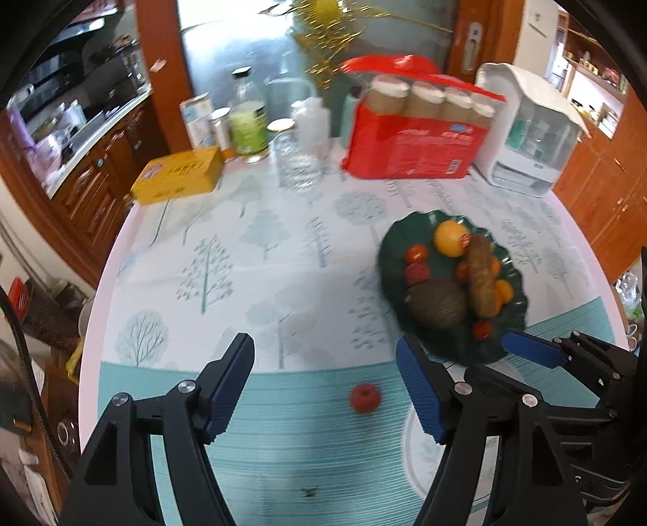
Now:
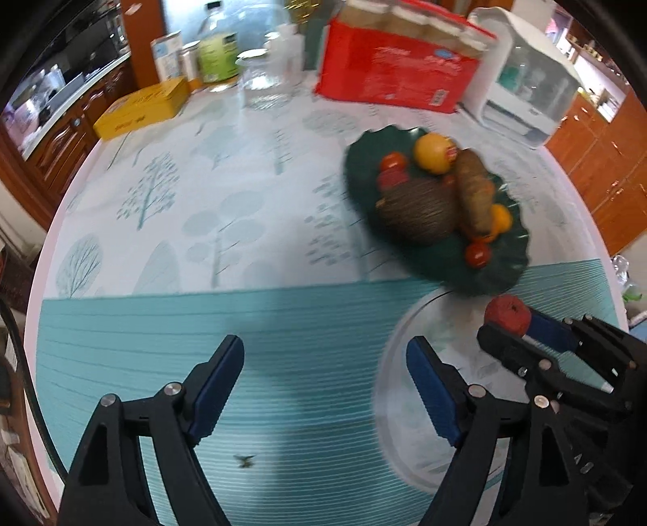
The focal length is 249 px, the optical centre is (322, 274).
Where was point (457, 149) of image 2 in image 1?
[469, 235]
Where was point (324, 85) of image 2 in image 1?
[351, 163]
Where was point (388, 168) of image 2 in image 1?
[413, 262]
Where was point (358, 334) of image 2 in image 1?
[390, 400]
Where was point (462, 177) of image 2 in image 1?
[472, 271]
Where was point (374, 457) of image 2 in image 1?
[401, 484]
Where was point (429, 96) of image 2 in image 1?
[445, 166]
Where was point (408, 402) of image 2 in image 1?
[426, 444]
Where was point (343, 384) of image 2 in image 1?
[380, 435]
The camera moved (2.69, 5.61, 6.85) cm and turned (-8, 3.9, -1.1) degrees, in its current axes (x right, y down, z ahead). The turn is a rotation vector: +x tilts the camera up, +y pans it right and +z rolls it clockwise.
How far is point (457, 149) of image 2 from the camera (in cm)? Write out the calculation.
Match in image 1: (469, 235)
Lens distortion: too large to triangulate
Estimated depth ≈ 23.8 cm
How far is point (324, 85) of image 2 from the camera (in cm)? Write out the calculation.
Match in image 1: (351, 163)
Lens distortion: too large to triangulate
Estimated depth ≈ 32.4 cm
